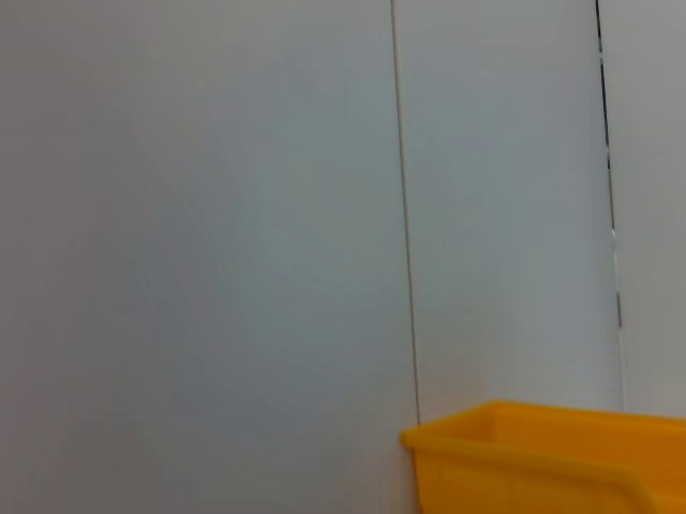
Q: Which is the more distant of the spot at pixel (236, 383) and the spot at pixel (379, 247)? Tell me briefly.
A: The farther one is the spot at pixel (379, 247).
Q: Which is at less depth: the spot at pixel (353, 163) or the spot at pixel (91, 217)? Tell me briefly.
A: The spot at pixel (91, 217) is the nearer one.
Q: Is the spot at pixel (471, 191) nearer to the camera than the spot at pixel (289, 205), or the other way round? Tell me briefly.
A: The spot at pixel (289, 205) is nearer the lens.
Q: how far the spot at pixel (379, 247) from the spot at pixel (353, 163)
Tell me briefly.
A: Best guess: 2.7 inches.
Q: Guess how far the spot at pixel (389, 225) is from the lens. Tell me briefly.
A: The camera is 20.0 inches from the spot at pixel (389, 225).
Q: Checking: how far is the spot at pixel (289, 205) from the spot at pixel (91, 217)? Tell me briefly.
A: Close to 5.3 inches.
